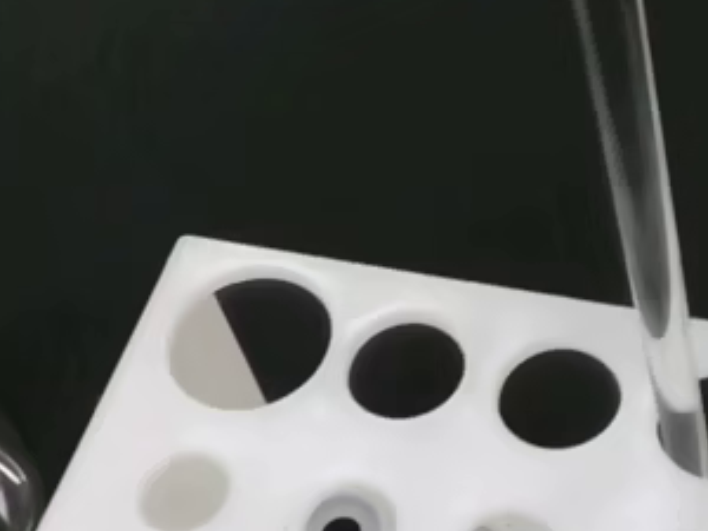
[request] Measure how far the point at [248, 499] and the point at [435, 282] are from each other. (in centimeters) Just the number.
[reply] 5.4
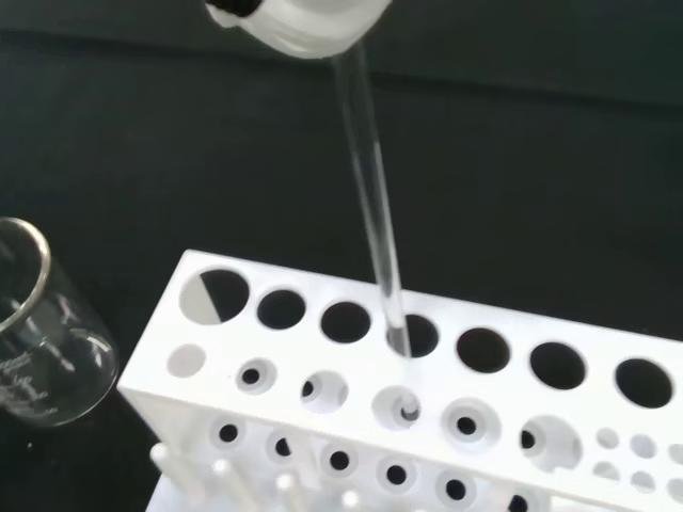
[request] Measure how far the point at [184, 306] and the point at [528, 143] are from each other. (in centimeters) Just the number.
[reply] 26.7
